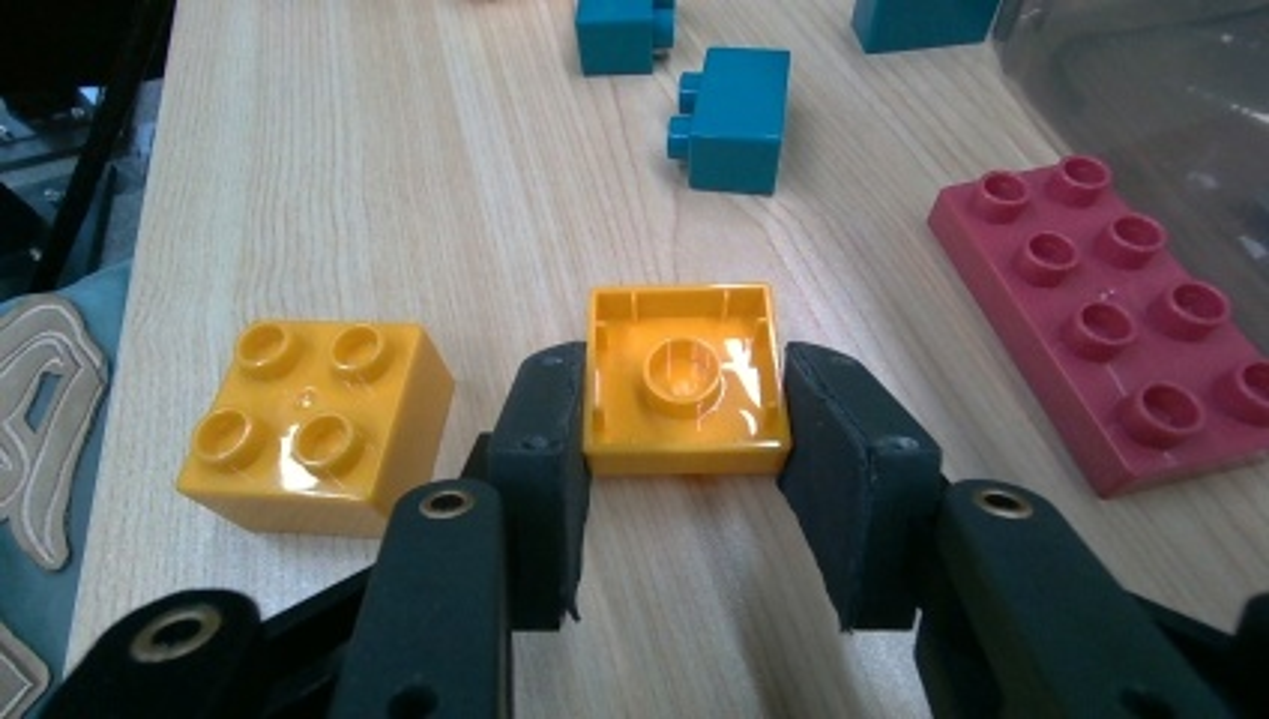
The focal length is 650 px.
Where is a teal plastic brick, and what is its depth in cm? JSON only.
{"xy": [734, 97], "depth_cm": 13.9}
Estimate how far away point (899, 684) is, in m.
0.091
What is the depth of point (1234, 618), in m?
0.093
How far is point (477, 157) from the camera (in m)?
0.158
